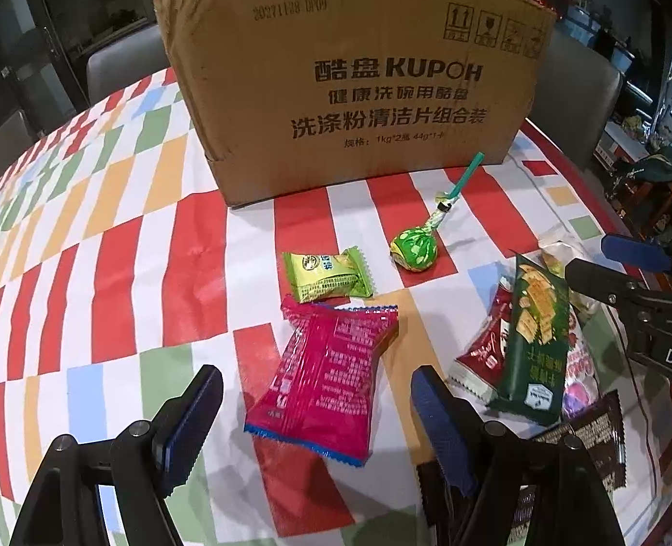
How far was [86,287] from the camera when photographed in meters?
0.168

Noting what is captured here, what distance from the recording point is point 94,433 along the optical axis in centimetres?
11.5

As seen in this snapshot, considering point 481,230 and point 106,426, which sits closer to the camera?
point 106,426

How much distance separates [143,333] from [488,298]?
0.683 ft

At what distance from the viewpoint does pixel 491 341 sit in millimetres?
128

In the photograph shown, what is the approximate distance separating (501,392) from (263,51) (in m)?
0.191

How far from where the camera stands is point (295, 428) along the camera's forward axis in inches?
4.56

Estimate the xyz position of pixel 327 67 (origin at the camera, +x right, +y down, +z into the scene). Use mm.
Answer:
(-3, -104, 124)

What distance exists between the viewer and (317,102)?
0.142m

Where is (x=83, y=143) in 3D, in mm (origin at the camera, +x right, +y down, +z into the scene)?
(-379, -209, 298)

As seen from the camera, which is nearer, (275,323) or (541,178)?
(275,323)

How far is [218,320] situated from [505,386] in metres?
0.152

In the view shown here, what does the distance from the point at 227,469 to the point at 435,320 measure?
0.435 ft

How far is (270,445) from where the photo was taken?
0.122 meters

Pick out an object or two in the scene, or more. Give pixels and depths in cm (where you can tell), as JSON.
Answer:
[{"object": "pink snack packet", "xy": [330, 378], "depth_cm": 11.7}, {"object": "red packet", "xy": [485, 349], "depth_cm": 12.7}, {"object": "brown cardboard box", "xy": [350, 87], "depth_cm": 13.8}, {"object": "green lollipop", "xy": [415, 250], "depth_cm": 15.2}, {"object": "small green packet", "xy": [325, 276], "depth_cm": 15.4}, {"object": "black packet", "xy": [596, 427]}]

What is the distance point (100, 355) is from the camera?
0.465ft

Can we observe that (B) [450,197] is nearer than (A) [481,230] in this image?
Yes

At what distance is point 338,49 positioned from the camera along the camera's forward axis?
0.116m
